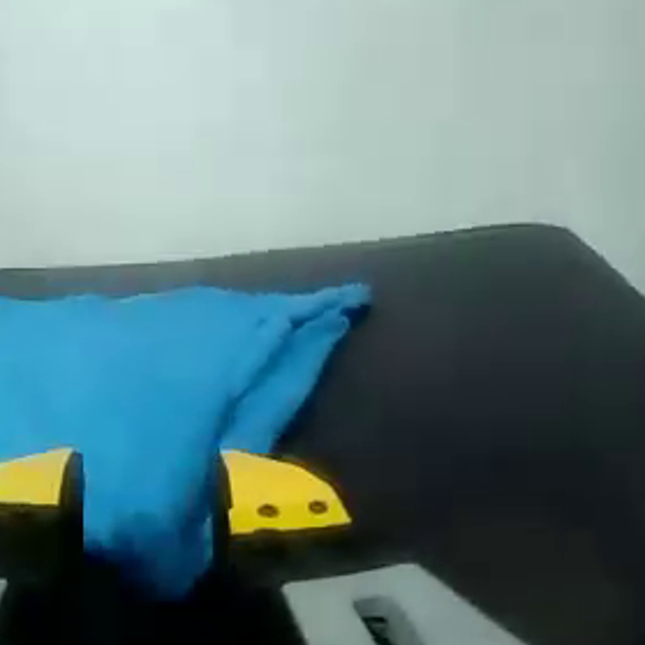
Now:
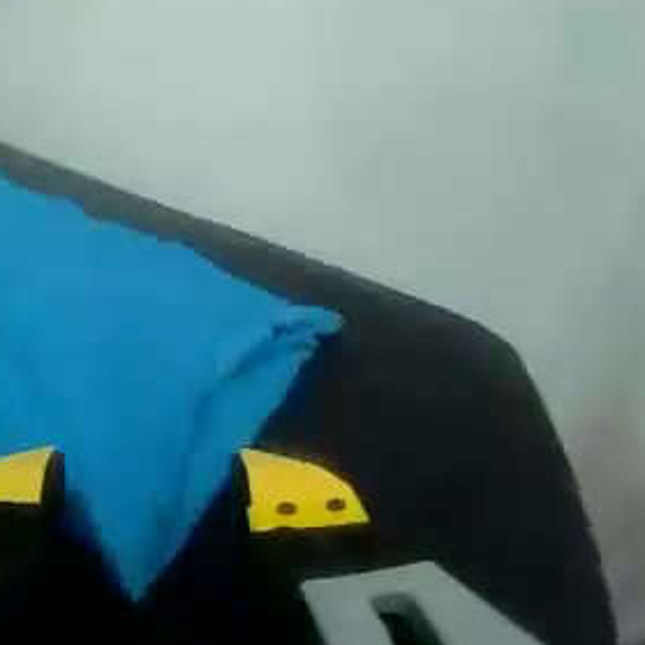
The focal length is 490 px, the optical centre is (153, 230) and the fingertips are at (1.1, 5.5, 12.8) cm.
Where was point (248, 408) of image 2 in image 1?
[276, 403]
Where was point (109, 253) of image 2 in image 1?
[122, 320]
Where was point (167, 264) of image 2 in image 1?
[180, 309]
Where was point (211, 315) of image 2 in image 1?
[224, 334]
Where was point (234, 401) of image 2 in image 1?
[261, 400]
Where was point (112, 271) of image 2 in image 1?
[121, 341]
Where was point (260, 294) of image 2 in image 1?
[276, 298]
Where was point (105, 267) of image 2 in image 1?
[118, 332]
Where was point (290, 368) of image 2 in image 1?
[319, 353]
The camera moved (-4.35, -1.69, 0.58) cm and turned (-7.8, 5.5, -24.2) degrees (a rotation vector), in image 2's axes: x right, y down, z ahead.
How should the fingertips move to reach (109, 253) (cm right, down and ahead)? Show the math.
Same point in image 1: (122, 320)
Lens distortion: small
Corrected for the turn = (122, 320) rotated by (7.8, -5.5, 24.2) degrees = (56, 225)
Disparity in x = 56 - 109 = -53 px
Pixels from centre = 56 - 153 = -97 px
Depth = (focal length · move right - pixels from centre · move ahead) / disparity = (490 · (-4.35) - (-97) · 0.58) / (-53) = (-2131.5 - (-56.26)) / (-53) = -2075.24 / (-53) = 39.2 cm
Right of the camera = (x - centre x) · depth / focal length = (109 - 153) · 39.2 / 490 = -3.5 cm
Down from the camera = (y - centre y) · depth / focal length = (253 - 230) · 39.2 / 490 = 1.8 cm
From the fingertips = (right, down, depth) - fingertips = (-3.5, 1.8, 39.2) - (1.1, 5.5, 12.8) = (-4.6, -3.7, 26.4) cm
Between the fingers? no
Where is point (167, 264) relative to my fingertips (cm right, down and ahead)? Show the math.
Same point in image 1: (180, 309)
Lens distortion: small
Corrected for the turn = (180, 309) rotated by (7.8, -5.5, 24.2) degrees = (114, 238)
Disparity in x = 114 - 167 = -53 px
Pixels from centre = 114 - 153 = -39 px
Depth = (focal length · move right - pixels from centre · move ahead) / disparity = (490 · (-4.35) - (-39) · 0.58) / (-53) = (-2131.5 - (-22.62)) / (-53) = -2108.88 / (-53) = 39.8 cm
Right of the camera = (x - centre x) · depth / focal length = (167 - 153) · 39.8 / 490 = 1.1 cm
Down from the camera = (y - centre y) · depth / focal length = (264 - 230) · 39.8 / 490 = 2.8 cm
From the fingertips = (right, down, depth) - fingertips = (1.1, 2.8, 39.8) - (1.1, 5.5, 12.8) = (0.0, -2.7, 27.0) cm
Between the fingers? no
